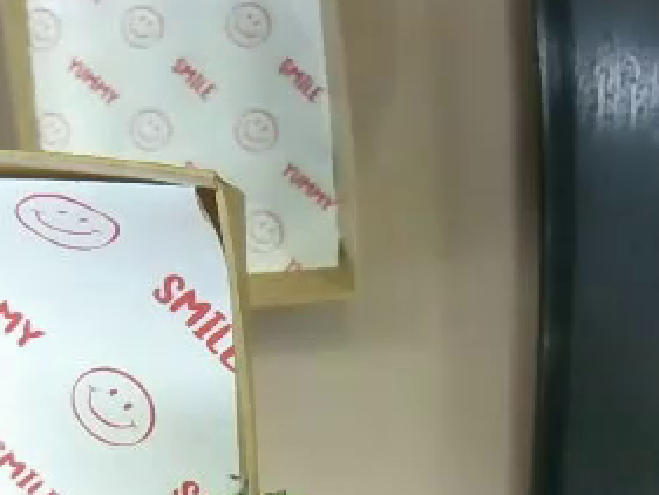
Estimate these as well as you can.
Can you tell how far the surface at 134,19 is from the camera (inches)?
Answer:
13.3 inches
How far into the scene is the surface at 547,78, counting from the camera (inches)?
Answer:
12.6 inches
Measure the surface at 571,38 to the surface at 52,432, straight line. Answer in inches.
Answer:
10.2 inches
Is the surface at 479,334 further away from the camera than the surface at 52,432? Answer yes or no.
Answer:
Yes
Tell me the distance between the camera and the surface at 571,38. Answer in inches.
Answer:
12.8 inches
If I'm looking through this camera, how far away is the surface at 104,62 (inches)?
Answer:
13.5 inches
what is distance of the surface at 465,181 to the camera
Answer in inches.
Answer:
13.9 inches
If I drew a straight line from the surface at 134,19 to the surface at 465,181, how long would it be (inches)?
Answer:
6.0 inches
